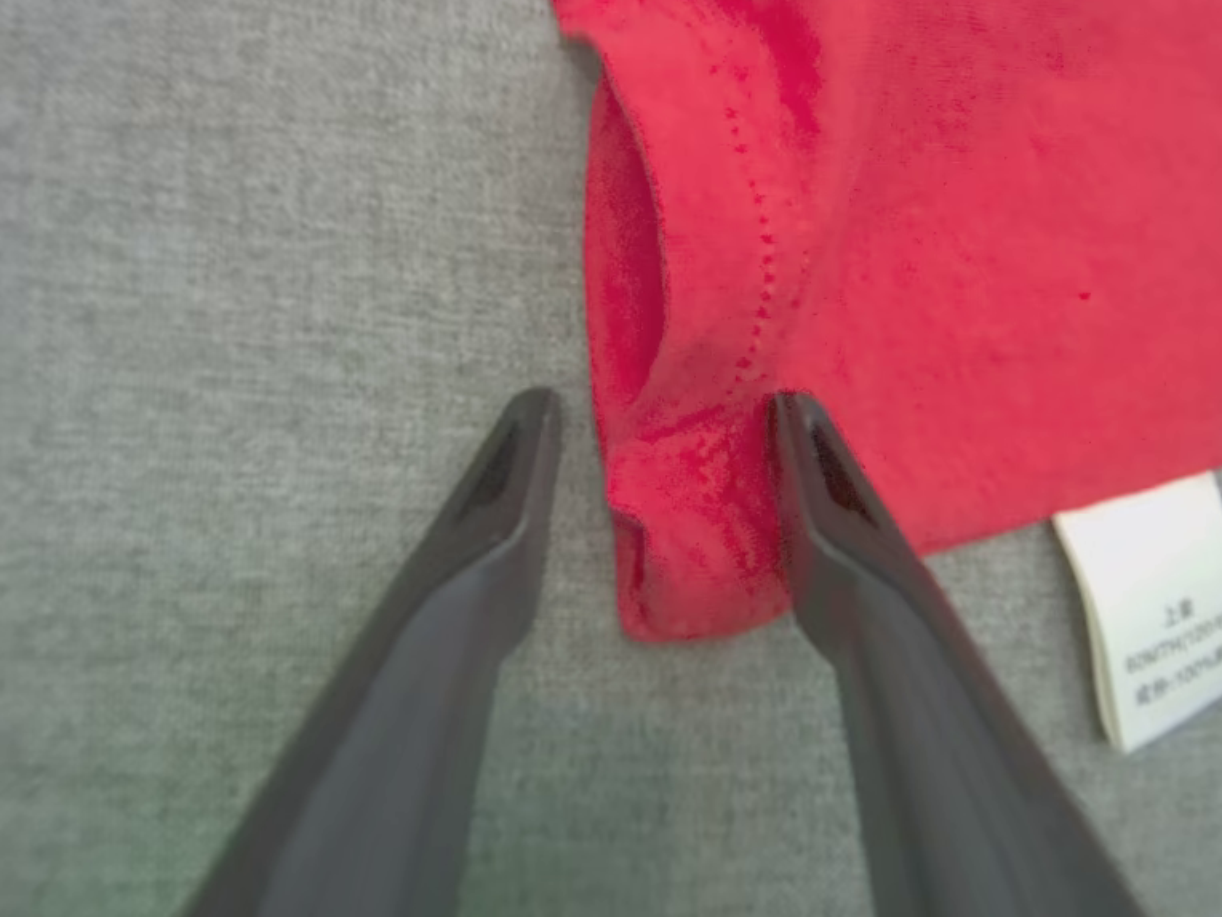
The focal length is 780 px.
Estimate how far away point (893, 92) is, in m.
0.114
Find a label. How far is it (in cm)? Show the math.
Location: (1163, 605)
Edge pixels: (1134, 495), (1189, 719)
Size in the image = sqrt((1189 - 1134)^2 + (719 - 495)^2) = 231 px
True size: about 3.3 cm
Depth = focal length * true size / size in the image = 780 * 3.3 / 231 = 11.1 cm
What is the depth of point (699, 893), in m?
0.091
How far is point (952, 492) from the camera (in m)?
0.110
